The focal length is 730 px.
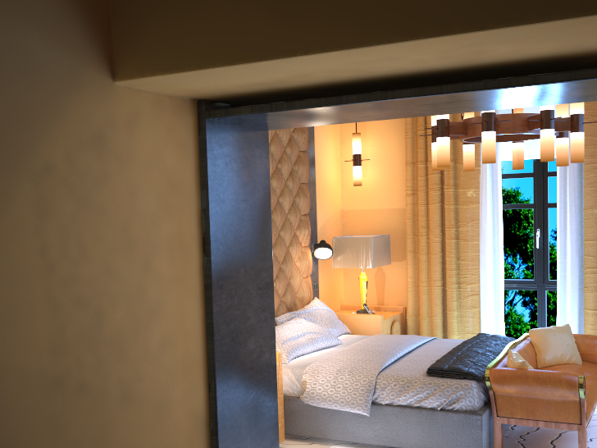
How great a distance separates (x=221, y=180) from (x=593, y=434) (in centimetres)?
346

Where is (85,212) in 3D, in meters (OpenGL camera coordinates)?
(-0.79, 0.04, -2.74)

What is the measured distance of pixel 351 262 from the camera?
6.92 m

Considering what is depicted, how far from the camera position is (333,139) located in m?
7.58

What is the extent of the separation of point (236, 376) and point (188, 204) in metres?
0.89

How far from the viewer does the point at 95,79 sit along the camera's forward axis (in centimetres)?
282

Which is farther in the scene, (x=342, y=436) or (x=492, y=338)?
(x=492, y=338)

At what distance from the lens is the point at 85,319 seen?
2.72 meters

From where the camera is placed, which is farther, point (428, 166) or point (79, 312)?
point (428, 166)

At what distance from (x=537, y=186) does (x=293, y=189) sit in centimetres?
239

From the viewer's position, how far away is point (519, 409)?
465cm

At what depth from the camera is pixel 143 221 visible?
303 centimetres

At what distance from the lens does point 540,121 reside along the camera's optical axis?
4.60 meters

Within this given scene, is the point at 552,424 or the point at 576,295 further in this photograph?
the point at 576,295

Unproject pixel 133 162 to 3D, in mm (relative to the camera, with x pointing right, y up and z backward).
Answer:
(-670, 246, -2988)

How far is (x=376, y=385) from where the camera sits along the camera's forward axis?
4.96m

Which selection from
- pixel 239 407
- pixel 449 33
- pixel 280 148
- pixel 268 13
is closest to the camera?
pixel 449 33

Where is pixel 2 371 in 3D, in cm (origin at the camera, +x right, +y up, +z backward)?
(-97, -48, -238)

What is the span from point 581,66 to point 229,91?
144cm

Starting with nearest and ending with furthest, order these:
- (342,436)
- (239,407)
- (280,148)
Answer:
(239,407) < (342,436) < (280,148)

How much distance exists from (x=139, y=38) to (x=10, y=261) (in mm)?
988

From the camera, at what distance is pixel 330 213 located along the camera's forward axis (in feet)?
24.5

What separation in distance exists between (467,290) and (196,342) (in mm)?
4202
